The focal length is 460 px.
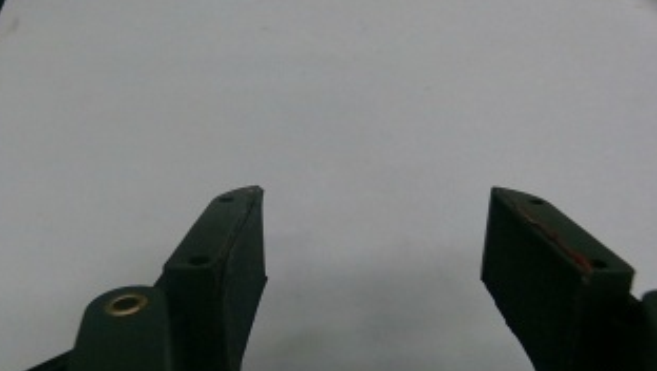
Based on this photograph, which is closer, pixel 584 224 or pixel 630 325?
pixel 630 325

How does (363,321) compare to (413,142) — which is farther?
(413,142)

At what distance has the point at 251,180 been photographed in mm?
155

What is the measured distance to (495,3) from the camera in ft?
0.82

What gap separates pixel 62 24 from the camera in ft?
0.69

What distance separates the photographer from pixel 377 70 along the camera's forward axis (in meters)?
0.20

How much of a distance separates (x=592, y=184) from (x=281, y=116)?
118mm

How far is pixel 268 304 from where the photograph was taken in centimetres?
12.6

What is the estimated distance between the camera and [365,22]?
0.752 ft

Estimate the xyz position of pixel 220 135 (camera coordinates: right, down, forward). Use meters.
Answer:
(-0.040, -0.018, 0.168)

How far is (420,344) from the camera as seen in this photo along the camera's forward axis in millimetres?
121

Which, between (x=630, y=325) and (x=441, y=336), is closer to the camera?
(x=630, y=325)

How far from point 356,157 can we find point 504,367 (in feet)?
0.27

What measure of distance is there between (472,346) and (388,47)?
0.470ft

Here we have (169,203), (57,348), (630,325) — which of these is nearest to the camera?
(630,325)

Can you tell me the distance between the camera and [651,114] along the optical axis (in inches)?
7.63

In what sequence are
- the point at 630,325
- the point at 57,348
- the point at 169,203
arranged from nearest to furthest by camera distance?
1. the point at 630,325
2. the point at 57,348
3. the point at 169,203

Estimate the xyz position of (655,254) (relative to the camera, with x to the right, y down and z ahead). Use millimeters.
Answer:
(105, 22, 145)

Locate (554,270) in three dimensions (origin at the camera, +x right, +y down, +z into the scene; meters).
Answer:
(0.037, 0.014, 0.074)

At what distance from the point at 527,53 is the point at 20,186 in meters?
0.22

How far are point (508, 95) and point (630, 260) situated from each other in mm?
84

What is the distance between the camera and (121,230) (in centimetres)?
13.8

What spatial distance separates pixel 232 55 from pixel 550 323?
0.555 feet
